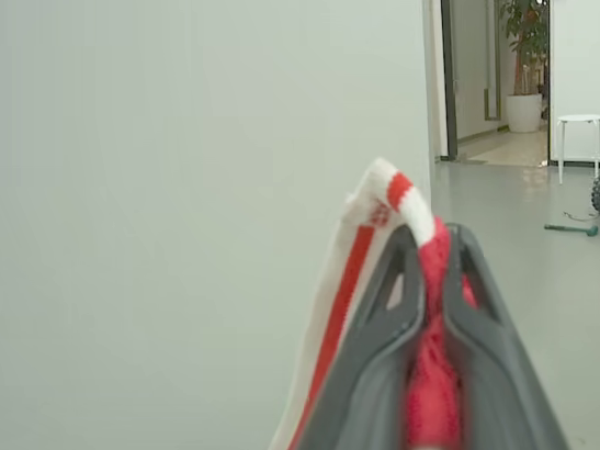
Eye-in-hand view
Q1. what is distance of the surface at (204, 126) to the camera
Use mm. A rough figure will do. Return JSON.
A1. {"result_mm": 691}

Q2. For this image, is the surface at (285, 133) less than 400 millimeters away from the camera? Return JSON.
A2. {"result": false}

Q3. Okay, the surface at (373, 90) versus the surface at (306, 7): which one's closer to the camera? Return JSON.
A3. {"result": "surface at (306, 7)"}

